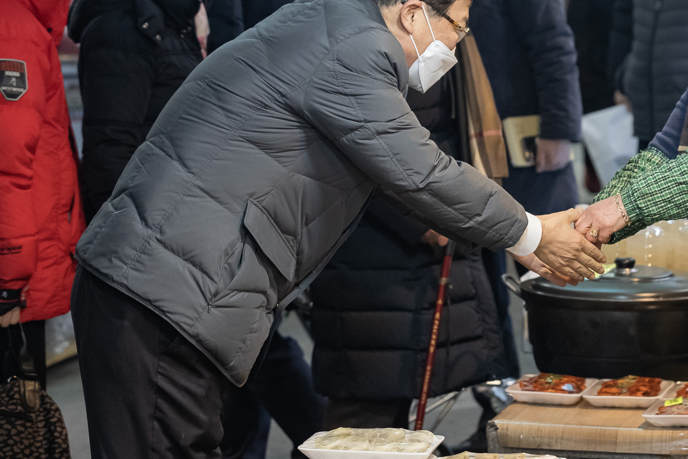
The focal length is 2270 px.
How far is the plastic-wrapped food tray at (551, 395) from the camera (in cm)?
641.8
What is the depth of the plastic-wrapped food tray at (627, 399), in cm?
627.7
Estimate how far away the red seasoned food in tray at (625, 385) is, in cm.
643.0
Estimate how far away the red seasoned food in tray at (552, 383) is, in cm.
655.9
